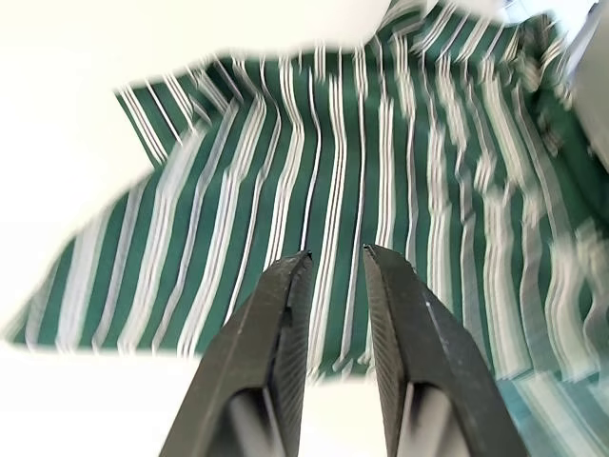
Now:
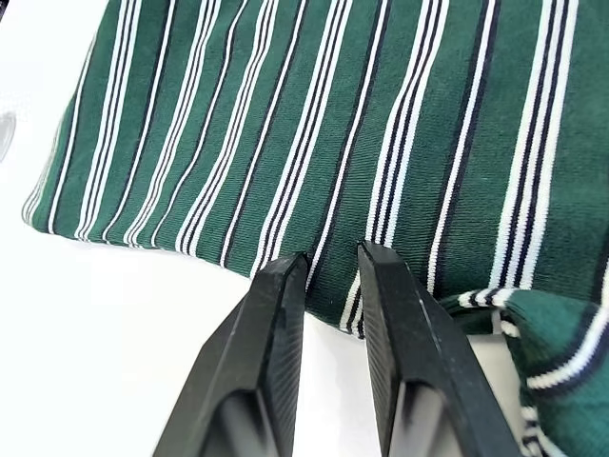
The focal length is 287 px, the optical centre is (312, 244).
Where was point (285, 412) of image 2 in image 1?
on the gripper
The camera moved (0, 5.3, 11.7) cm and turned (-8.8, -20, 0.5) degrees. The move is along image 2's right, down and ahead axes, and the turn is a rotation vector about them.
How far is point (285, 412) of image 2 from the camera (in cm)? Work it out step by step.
Match in image 1: it moves with the camera, so can't triangulate
Depth by eye ≈ 6.5 cm
